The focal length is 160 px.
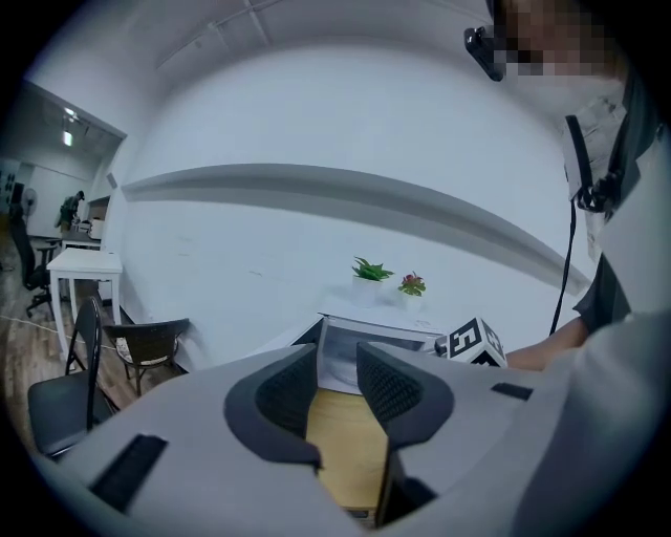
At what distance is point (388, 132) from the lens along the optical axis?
542 millimetres

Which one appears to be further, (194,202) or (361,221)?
(194,202)

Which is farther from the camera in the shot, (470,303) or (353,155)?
(470,303)

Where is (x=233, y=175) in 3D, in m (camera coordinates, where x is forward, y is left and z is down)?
(0.723, 0.582, -0.520)

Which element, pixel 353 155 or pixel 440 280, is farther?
pixel 440 280

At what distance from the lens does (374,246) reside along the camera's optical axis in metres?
0.71

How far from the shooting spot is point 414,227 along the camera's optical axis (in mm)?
696

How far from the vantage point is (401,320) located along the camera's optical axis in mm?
461

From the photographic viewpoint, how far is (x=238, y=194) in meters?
0.77

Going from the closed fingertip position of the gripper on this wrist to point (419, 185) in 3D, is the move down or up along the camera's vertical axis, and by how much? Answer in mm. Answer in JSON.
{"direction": "up", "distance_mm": 376}

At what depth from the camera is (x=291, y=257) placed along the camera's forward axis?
74.0 cm

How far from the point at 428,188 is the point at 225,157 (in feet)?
3.14

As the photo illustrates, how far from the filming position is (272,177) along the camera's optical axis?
0.72 m

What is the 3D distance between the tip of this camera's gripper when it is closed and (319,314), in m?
0.30

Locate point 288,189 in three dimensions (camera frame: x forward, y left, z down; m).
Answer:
(0.743, 0.245, -0.404)

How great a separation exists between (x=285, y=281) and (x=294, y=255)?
0.438ft

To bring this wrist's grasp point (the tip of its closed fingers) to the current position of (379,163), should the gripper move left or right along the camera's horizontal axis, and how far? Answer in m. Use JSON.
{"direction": "right", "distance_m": 0.158}

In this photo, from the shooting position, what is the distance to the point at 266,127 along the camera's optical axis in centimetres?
59.1

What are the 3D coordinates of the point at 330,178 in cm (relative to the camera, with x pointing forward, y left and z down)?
(65.4, 2.7, -40.0)

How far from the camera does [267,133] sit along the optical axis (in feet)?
1.94

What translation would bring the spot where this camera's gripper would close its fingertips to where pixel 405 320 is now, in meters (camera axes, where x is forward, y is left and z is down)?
(0.353, -0.208, 0.113)

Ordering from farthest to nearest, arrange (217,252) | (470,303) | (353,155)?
(217,252), (470,303), (353,155)

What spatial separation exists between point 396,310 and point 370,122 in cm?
82.1

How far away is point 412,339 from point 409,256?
42.4 cm

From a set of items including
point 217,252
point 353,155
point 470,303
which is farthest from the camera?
point 217,252

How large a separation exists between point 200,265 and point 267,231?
506mm

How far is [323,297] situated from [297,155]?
0.64 metres
